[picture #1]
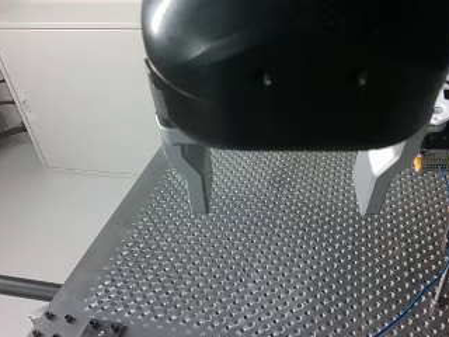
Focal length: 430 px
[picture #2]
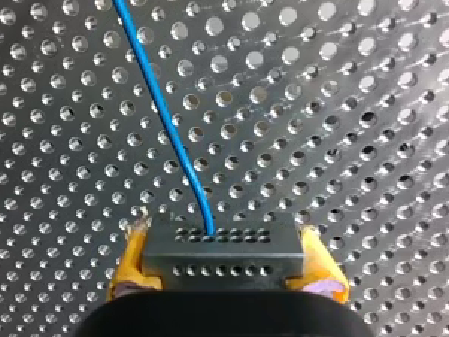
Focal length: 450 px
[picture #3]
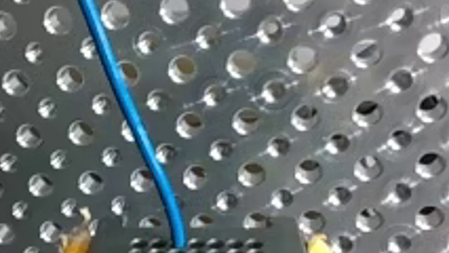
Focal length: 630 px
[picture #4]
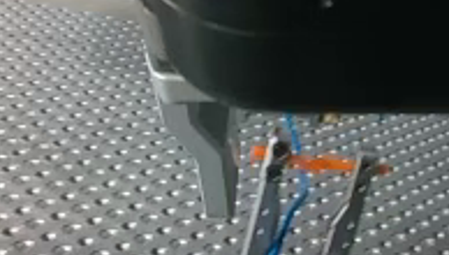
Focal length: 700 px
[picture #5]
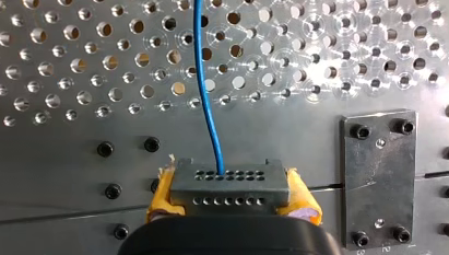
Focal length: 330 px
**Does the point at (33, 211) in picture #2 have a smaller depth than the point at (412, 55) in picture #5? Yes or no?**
No.

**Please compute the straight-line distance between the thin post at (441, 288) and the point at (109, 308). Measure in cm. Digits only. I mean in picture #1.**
45.0

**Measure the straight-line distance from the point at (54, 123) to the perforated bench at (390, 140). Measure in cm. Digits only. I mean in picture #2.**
20.4

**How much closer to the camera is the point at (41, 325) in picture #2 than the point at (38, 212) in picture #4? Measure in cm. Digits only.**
6.5

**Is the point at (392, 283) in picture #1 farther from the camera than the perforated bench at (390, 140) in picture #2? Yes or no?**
Yes.

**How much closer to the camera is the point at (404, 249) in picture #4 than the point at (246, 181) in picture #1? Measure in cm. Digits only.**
37.5

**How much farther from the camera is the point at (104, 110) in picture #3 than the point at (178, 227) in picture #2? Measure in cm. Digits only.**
10.1

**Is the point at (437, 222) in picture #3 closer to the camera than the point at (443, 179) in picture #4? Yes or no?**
Yes.

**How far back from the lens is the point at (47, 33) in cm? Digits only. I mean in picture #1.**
166.9

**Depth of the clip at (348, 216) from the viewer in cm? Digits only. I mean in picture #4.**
20.0

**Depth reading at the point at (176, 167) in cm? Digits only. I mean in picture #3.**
22.9

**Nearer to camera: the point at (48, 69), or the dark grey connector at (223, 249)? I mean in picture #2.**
dark grey connector at (223, 249)

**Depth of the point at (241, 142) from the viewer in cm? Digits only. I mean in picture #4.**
52.9

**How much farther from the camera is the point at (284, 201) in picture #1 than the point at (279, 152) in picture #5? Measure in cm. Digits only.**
52.9

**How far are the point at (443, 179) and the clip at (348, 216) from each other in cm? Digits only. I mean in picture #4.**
35.2

